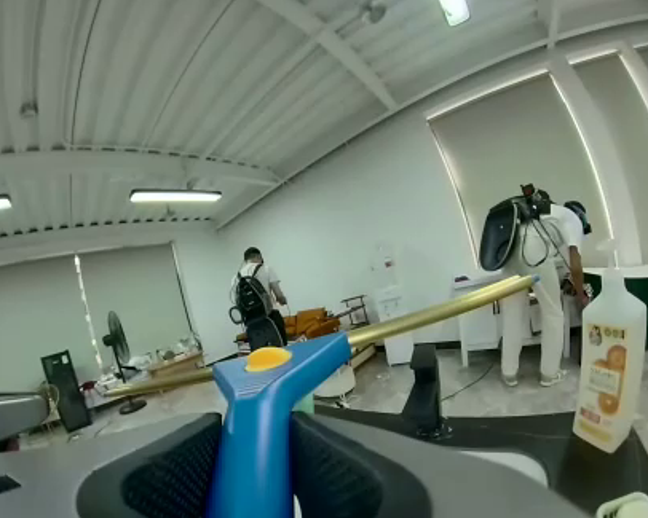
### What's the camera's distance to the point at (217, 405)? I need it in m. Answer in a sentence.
The range from the camera to the point at (217, 405) is 2.35 m.

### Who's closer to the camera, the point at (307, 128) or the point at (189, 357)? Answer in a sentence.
In this photo, of the point at (307, 128) and the point at (189, 357), the one closer to the camera is the point at (307, 128).

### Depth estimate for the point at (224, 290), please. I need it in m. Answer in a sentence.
From the look of it, the point at (224, 290) is 4.83 m from the camera.

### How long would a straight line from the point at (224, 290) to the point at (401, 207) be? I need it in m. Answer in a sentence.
Measured in 3D, the distance from the point at (224, 290) to the point at (401, 207) is 3.77 m.

